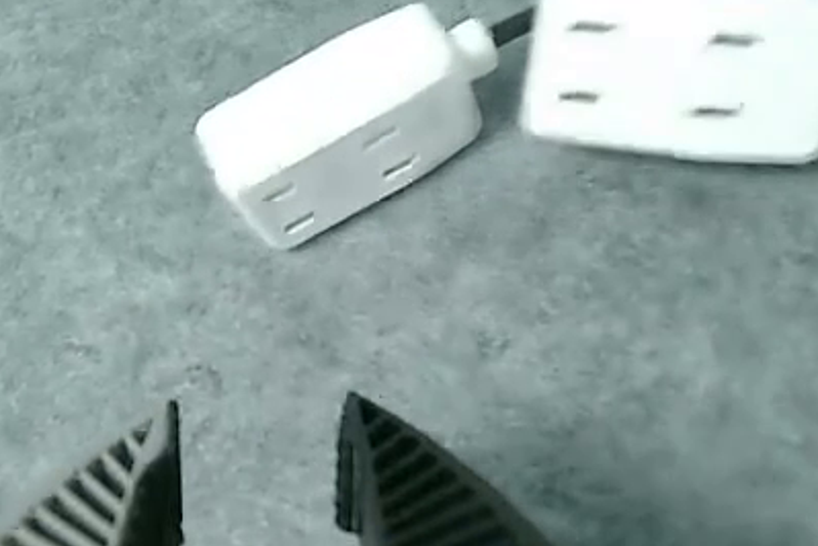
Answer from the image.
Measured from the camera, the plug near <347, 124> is 7in away.
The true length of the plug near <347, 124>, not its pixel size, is 2in.
